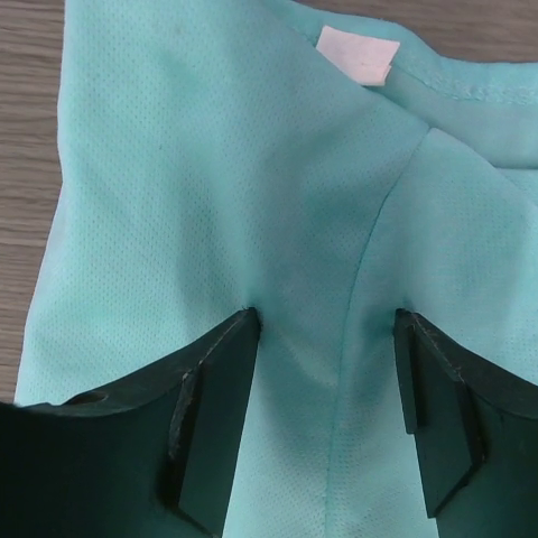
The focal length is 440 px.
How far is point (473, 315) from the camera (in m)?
0.152
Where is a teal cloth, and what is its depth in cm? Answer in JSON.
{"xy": [503, 201], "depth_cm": 14.4}
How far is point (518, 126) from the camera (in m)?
0.145
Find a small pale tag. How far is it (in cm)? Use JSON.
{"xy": [364, 56], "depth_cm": 13.7}
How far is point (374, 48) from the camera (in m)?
0.136
